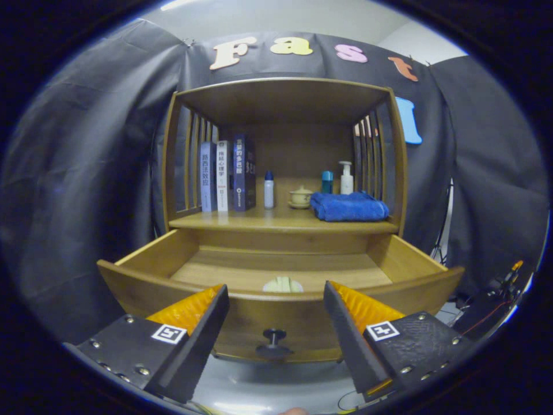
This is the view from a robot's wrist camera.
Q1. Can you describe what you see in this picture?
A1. A wooden cabinet with an open drawer stands in front of dark curtains, its shelf holding books, bottles, a small lidded pot and a blue cloth, with my two gripper fingers in the foreground.

Q2. How much extra distance from the camera does the pump bottle at (346,177) have compared with the point at (279,222), in cm?
A2. 18.3

Q3. The folded blue towel at (349,206) vs the little lidded pot at (300,197): is the first one nearer the camera? (yes/no)
A3. yes

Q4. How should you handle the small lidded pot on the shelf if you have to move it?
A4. Grip it gently around the body and keep it upright so the lid doesn't fall off.

Q5. Estimate, in the real 3D scene, the distance from the top board at (282,92) to the point at (279,222). Report lengths in cm.
A5. 37.5

Q6. Estimate the camera's range to the surface at (205,91). Report lengths in cm.
A6. 35.9

